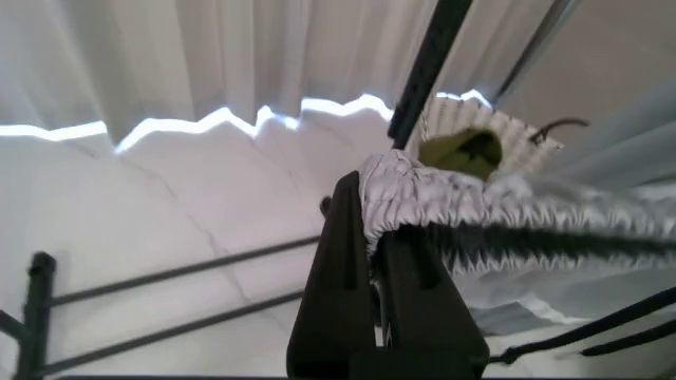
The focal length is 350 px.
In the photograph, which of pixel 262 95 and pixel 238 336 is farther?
pixel 262 95

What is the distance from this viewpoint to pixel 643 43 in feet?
3.387

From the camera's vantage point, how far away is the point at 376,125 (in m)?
1.404

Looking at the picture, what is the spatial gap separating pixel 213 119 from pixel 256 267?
59.9 cm

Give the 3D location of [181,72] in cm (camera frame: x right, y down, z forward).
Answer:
(-47.6, -36.9, 104.1)

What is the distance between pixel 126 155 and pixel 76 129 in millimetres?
175

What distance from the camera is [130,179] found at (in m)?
0.996

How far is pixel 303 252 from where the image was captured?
94.4cm

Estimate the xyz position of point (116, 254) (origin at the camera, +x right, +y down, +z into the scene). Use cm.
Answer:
(-54.6, 15.6, 84.1)

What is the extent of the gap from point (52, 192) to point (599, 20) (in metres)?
1.750

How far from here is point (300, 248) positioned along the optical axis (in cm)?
94.9

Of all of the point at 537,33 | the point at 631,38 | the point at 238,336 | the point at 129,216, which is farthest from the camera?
the point at 537,33

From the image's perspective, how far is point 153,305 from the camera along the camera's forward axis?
0.781 meters

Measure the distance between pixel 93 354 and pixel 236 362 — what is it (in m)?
0.285

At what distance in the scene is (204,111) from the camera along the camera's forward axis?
1174mm

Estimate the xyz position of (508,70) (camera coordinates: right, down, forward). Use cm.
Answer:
(73.9, -52.5, 145.6)

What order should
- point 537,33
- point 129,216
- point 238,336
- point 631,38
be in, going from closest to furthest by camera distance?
point 238,336 → point 129,216 → point 631,38 → point 537,33

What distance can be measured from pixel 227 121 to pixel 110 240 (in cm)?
55.8

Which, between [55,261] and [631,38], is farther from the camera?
[631,38]

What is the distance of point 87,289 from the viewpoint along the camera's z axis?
2.514 ft

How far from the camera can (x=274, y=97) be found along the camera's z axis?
48.34 inches

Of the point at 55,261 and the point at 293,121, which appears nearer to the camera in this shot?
the point at 55,261

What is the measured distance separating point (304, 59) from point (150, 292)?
0.819 m
